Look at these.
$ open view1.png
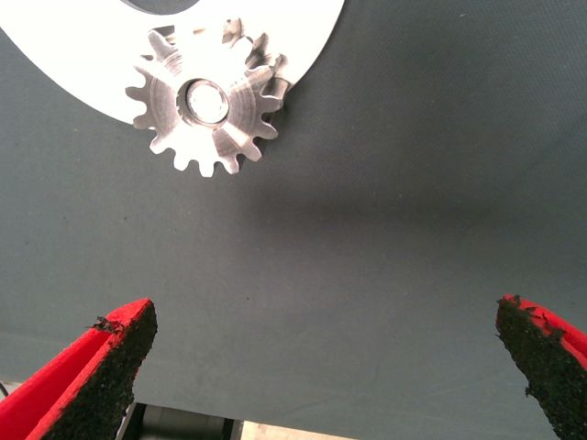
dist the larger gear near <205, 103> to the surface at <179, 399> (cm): 24.0
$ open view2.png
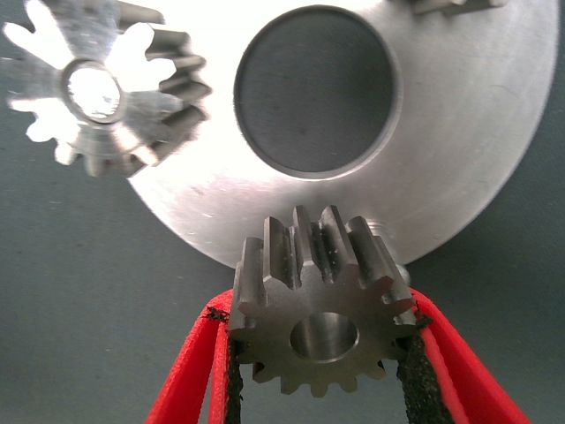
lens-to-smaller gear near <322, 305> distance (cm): 7.2
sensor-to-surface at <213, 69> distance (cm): 10.1
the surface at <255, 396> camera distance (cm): 17.4
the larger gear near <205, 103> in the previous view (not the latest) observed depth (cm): 12.1
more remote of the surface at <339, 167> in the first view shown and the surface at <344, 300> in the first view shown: surface at <344, 300> in the first view shown
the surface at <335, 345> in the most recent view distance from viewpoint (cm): 8.1
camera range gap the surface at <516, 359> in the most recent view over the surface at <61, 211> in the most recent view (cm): 2.5
